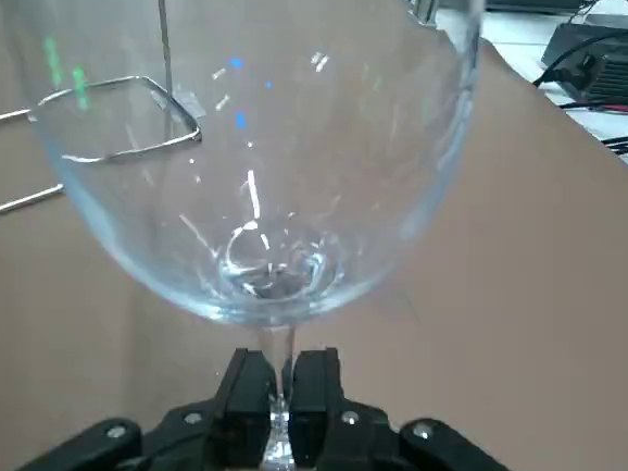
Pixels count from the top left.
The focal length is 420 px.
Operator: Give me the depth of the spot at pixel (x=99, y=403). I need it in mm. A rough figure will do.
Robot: 194 millimeters.
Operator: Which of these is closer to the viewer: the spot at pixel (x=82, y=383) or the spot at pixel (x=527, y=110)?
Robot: The spot at pixel (x=82, y=383), I think.
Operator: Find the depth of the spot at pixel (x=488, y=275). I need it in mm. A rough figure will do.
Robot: 281 millimeters or so.
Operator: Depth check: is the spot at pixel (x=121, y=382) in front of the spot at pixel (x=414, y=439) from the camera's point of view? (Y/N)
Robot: N.
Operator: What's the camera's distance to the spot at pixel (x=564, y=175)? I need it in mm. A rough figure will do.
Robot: 382 millimeters from the camera.
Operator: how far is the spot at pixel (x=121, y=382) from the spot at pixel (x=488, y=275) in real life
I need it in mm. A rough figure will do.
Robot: ~230 millimeters
